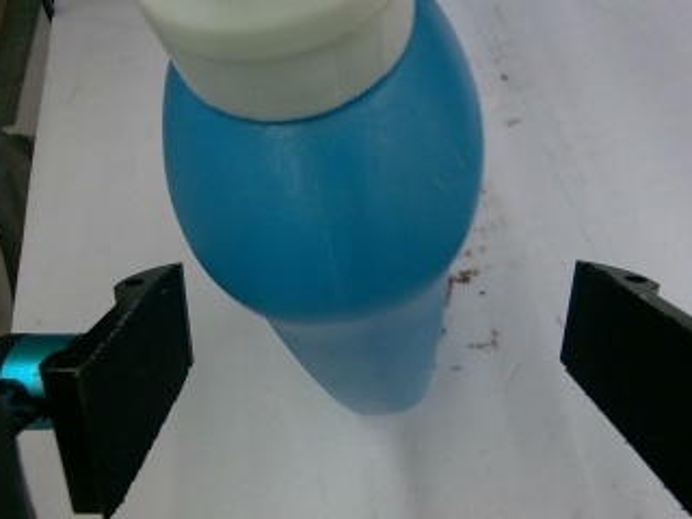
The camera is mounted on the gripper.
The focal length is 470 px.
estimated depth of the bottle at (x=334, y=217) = 6 cm
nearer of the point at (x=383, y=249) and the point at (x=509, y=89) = the point at (x=383, y=249)
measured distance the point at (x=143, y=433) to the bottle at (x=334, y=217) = 5 cm
